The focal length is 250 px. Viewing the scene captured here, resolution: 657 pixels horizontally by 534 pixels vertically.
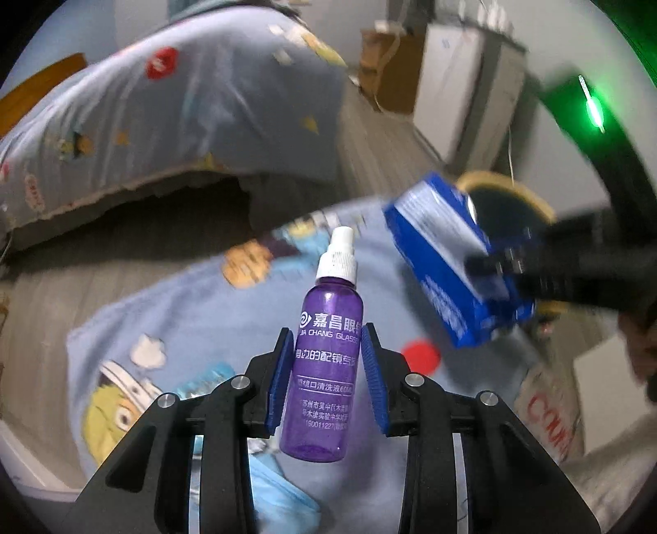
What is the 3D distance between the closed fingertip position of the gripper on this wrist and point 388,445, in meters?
0.127

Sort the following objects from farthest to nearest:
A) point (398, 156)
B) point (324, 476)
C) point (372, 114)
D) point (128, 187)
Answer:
point (372, 114) > point (398, 156) > point (128, 187) > point (324, 476)

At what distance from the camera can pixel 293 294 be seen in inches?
9.88

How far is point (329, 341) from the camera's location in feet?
0.347

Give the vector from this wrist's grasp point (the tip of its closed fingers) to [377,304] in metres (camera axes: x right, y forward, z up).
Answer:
(0.048, 0.113, 0.002)

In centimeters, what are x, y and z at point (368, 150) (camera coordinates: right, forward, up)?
(15.3, 89.4, 47.0)

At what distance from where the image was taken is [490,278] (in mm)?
156

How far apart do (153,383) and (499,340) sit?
355mm

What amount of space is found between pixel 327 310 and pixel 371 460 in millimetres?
150

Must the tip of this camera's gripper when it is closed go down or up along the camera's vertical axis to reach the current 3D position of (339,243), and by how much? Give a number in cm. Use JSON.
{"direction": "up", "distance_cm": 5.0}

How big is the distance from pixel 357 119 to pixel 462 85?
63.1 cm

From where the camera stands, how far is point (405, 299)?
24.4cm

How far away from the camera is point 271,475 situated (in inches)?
5.36

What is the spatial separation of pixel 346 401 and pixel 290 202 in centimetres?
56.0

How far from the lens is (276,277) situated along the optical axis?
0.261 m

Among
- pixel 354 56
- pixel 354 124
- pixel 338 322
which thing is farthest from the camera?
pixel 354 56

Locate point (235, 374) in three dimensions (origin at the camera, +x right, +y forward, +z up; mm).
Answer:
(-83, 203, -92)

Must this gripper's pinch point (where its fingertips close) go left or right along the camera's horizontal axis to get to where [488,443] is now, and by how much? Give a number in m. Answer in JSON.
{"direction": "right", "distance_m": 0.041}

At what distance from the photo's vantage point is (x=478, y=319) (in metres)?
0.161

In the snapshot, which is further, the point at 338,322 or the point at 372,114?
the point at 372,114

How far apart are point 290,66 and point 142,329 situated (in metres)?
0.447

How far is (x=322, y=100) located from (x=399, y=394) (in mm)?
454

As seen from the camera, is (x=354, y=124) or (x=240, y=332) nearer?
(x=240, y=332)

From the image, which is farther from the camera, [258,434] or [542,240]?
[542,240]

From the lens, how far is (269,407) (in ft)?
0.218

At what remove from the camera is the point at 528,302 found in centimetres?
14.7

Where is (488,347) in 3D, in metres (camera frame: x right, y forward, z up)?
(0.163, 0.212, -0.077)
